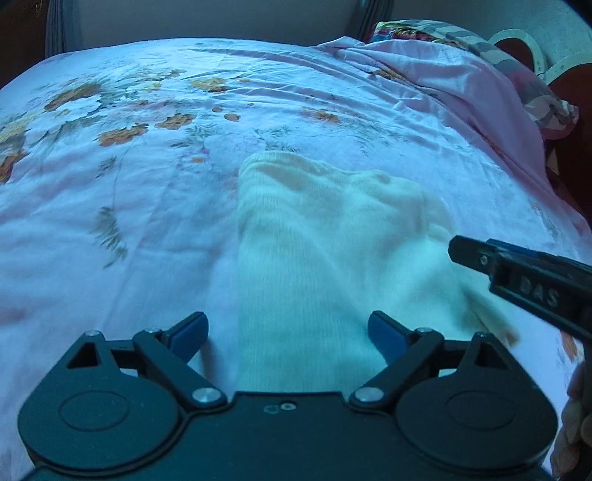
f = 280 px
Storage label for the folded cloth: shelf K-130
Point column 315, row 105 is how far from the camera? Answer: 38.0 cm
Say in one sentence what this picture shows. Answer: A pale piece of fabric lies on a bed with a floral sheet, seen from behind a dark two-fingered gripper.
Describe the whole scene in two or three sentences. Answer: A bed is covered with a light sheet printed with flowers and leaves, and a pale, ribbed-looking cloth item lies on it. A patterned pillow rests near a dark reddish headboard at the upper right. Black gripper parts fill the bottom of the view, and a hand and a dark bar marked DAS are at the right edge.
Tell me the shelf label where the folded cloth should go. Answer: The folded cloth should go on shelf K-130.
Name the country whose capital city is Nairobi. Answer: Nairobi is the capital of Kenya.
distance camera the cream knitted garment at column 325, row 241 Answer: 17.9 cm
